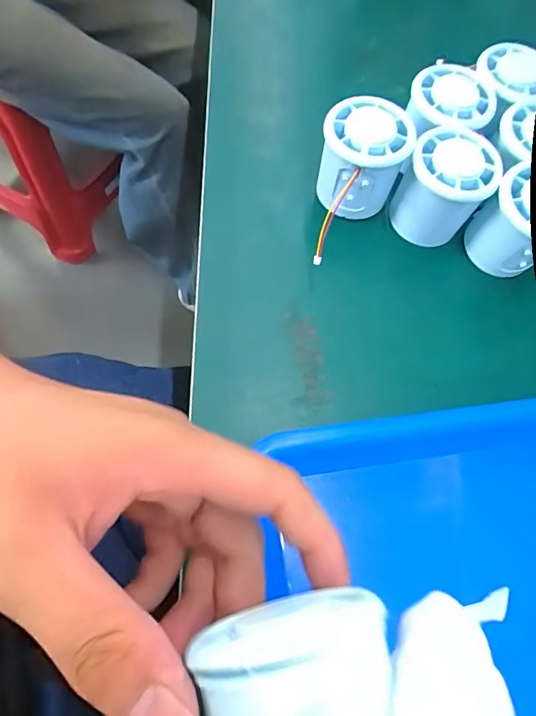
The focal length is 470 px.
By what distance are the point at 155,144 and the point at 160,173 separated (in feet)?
0.170

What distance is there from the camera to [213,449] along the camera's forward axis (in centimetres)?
15.5

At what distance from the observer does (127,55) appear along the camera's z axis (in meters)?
0.730

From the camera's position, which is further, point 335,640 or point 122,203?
point 122,203

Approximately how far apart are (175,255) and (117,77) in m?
0.377

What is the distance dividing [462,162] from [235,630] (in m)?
0.289

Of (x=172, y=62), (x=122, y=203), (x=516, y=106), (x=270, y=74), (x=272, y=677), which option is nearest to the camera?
(x=272, y=677)

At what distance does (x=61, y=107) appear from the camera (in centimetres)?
71.1

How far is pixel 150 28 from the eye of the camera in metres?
0.725

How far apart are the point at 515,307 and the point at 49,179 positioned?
3.101ft

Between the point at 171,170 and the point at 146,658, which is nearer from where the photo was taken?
the point at 146,658

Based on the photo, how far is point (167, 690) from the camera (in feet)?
0.388

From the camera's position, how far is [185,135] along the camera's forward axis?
0.705 meters

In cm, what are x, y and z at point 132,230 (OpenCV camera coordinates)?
(-25.7, -24.1, 88.4)

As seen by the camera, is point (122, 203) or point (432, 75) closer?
point (432, 75)

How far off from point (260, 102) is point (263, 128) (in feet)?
0.087

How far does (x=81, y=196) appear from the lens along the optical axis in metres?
1.014

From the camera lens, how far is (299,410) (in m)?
0.278

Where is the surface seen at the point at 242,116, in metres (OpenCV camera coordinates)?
(-0.020, -0.192, 0.371)

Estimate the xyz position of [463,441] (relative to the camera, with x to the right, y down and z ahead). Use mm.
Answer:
(108, 46, 257)

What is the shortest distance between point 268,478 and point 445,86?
0.983 ft

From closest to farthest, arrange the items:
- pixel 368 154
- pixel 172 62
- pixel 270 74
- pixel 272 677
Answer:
pixel 272 677 < pixel 368 154 < pixel 270 74 < pixel 172 62

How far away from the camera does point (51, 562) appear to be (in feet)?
0.415
